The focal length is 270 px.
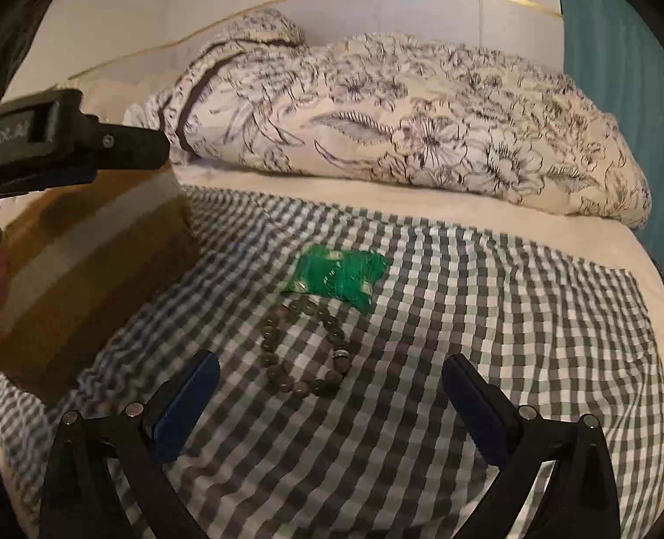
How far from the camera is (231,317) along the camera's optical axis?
0.221 m

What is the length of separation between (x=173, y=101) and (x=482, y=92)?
618 mm

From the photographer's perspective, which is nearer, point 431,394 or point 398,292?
point 431,394

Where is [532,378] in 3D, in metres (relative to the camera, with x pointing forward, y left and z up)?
(0.146, -0.148, -0.079)

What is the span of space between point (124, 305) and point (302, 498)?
236 mm

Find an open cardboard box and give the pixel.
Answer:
[84, 270]

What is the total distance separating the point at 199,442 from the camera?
0.136m

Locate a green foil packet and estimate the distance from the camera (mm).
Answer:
[336, 275], 226 mm

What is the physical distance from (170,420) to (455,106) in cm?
45.0

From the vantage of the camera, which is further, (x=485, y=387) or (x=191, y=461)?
(x=191, y=461)

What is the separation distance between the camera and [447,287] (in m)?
0.223

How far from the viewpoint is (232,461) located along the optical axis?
0.128 meters

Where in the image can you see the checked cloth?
(462,331)

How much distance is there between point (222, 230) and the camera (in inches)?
12.71

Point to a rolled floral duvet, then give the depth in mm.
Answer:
(398, 113), 329 mm

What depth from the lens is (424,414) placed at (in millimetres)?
148

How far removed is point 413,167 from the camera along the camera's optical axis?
339 millimetres

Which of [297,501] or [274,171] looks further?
[274,171]

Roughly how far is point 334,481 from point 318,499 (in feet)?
0.049

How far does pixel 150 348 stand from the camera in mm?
192

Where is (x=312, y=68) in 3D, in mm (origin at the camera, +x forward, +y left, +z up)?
(376, 34, 353)
